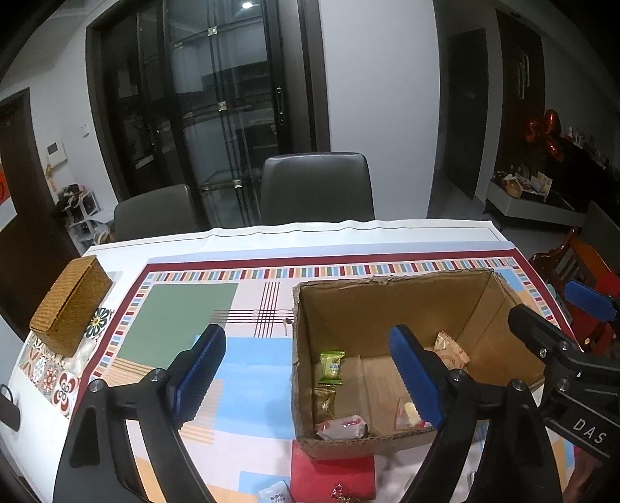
[request] How far is pixel (143, 126) from me, looking through this camera (cm)? A rough figure will do. Write numbers in words.
[reply] one hundred twenty-seven centimetres
[request] How far is pixel (474, 153) from me, looking through this camera (cm)? A rough figure will do. Write numbers in words.
[reply] two hundred four centimetres
[request] How far is pixel (142, 129) from me, looking through this camera (cm)? A rough figure will do. Write numbers in words.
[reply] one hundred thirty centimetres
[request] How far is pixel (442, 137) from me, looking through this camera (cm)? A rough figure will do. Write numbers in words.
[reply] two hundred sixty-three centimetres
[request] How far is pixel (190, 374) from me, looking through this camera (cm)? A rough figure will do. Write numbers in words.
[reply] seven centimetres
[request] How far is pixel (407, 71) from me, looking through this camera (cm)? A rough figure will do. Write numbers in words.
[reply] eighty-two centimetres
[request] In the actual world, pixel (142, 129) is how far from pixel (442, 137) (cm)? A rough figure will do. Write numbers in words.
[reply] three hundred fifty-three centimetres
